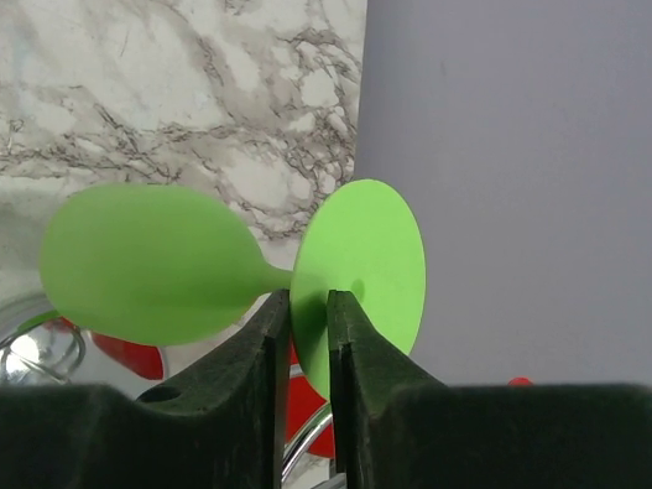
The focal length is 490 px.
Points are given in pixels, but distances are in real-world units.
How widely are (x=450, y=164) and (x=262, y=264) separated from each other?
386mm

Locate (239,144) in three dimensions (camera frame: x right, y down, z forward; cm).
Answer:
(-7.5, -8.7, 42.1)

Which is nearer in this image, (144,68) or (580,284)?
(144,68)

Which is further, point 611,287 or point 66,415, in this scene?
point 611,287

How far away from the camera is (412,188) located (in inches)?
22.28

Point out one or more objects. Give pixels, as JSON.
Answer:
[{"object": "green wine glass", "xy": [145, 264]}]

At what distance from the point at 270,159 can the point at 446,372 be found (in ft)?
0.99

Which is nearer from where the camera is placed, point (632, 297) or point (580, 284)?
point (632, 297)

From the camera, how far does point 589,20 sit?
454 millimetres

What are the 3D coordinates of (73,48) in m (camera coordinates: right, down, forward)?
(-0.161, -0.125, 0.308)

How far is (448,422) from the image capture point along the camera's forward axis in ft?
0.11

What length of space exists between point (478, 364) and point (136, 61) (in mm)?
430

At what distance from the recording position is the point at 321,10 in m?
0.49

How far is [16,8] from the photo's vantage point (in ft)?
0.93

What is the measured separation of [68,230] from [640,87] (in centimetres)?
47.1

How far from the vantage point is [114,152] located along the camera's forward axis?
336mm

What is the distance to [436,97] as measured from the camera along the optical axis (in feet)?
1.80

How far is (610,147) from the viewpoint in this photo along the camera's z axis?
0.44 m
